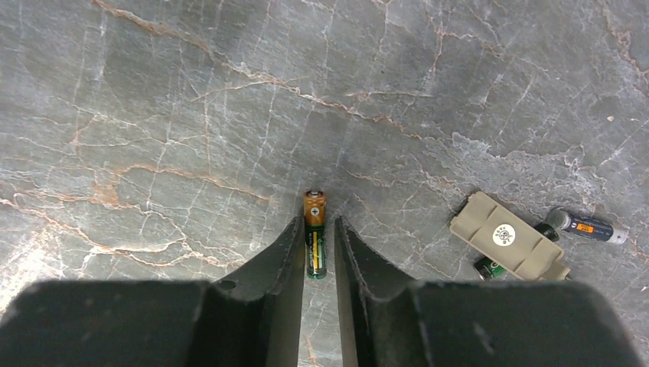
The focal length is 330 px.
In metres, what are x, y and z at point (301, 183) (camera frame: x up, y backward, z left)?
(0.001, -0.146, 0.009)

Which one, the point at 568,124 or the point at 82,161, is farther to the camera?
the point at 568,124

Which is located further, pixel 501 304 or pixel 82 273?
pixel 82 273

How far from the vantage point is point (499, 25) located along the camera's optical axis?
13.1 cm

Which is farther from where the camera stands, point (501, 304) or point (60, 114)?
point (60, 114)

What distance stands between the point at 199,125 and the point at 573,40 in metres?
0.158

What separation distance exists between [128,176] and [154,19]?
62 mm

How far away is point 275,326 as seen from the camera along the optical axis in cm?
6.1

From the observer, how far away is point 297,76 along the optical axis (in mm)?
129

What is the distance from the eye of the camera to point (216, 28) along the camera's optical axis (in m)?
0.119

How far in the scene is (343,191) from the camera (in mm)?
150

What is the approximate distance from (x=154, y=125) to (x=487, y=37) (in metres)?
0.137

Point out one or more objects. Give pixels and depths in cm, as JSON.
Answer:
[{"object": "batteries", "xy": [314, 237], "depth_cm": 15.1}]

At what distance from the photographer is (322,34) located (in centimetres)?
12.4

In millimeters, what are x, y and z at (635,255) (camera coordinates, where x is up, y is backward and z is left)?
(-41, -188, -179)

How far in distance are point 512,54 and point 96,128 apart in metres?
0.169

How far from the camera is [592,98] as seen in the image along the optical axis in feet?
0.485

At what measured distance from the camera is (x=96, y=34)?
0.378 ft
